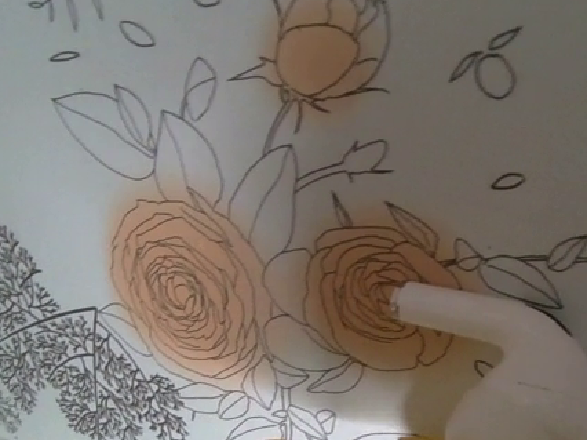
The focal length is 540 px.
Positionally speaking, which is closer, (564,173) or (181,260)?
(564,173)

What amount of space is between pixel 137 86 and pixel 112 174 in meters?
0.019

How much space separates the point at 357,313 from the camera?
8.8 centimetres

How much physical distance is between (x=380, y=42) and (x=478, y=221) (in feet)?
0.091

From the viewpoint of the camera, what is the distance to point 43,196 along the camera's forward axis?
0.397ft

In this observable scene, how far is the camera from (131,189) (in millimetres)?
106

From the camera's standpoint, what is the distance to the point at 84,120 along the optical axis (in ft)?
0.351

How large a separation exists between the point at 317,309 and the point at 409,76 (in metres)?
0.042

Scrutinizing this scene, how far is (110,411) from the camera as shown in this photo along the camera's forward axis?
0.136 m

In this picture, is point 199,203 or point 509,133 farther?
point 199,203

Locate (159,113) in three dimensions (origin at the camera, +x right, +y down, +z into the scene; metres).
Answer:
(-0.023, -0.018, 0.097)

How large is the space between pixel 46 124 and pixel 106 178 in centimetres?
1.7

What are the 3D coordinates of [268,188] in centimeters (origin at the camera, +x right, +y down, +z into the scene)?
(-0.4, -0.5, 9.0)

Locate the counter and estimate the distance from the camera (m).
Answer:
(99,93), 0.102 m

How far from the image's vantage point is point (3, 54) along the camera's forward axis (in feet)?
0.369

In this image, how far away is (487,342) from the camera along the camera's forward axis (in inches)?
3.07

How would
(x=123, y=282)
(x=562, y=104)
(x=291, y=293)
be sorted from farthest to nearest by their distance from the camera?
(x=123, y=282), (x=291, y=293), (x=562, y=104)

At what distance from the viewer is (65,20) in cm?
10.1
